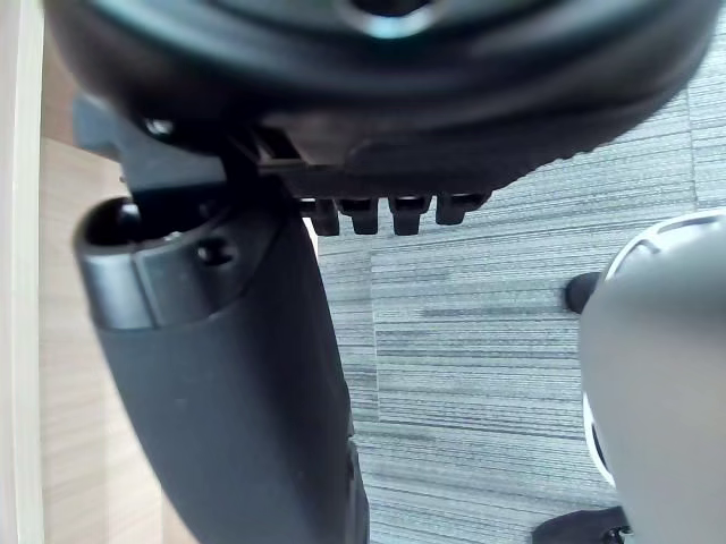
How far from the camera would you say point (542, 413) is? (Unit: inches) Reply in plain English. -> The estimated depth of point (542, 413) from the camera is 20.3 in.
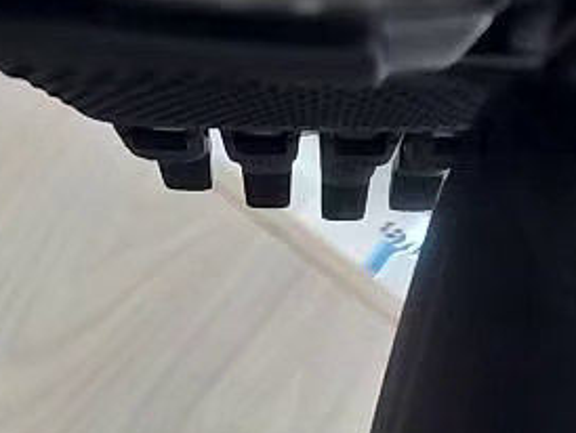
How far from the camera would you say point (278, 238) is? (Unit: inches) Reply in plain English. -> The estimated depth of point (278, 238) from the camera is 17.4 in.
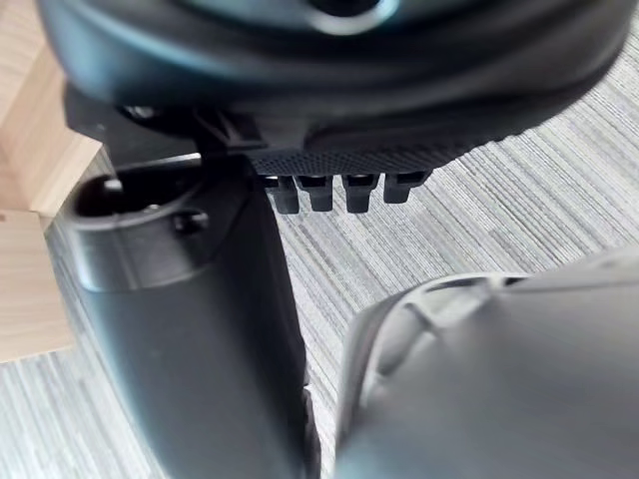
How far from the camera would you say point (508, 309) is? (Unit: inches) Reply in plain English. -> The estimated depth of point (508, 309) from the camera is 7.6 in.
